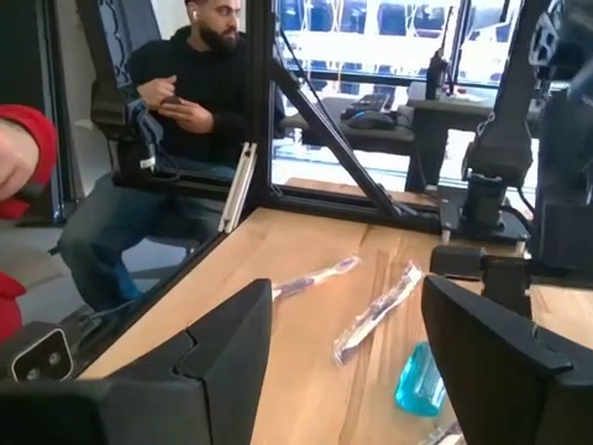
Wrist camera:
The z-distance from the camera to the spot at pixel (399, 333) is 39.1 cm.
The distance from the camera to the spot at pixel (554, 152) comes out to 23.7 cm.
The camera depth at the spot at pixel (257, 47) is 57.1 cm.
